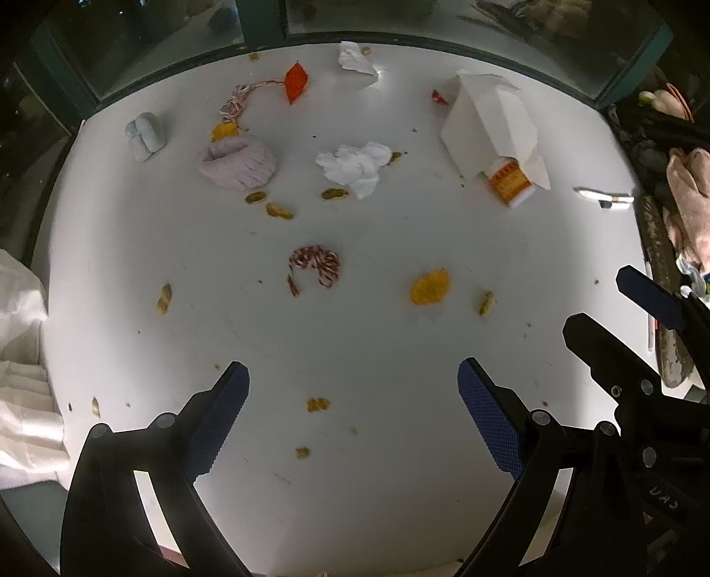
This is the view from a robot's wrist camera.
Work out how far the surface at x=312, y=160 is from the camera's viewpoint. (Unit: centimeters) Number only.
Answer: 28.1
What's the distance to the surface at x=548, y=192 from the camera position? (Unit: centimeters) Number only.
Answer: 29.1
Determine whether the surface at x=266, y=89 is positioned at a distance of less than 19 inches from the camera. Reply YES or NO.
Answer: YES
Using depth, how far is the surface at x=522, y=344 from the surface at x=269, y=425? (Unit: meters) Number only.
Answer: 0.265
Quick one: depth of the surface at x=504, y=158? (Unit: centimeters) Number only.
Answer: 24.9
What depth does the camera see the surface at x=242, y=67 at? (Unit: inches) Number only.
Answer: 12.8
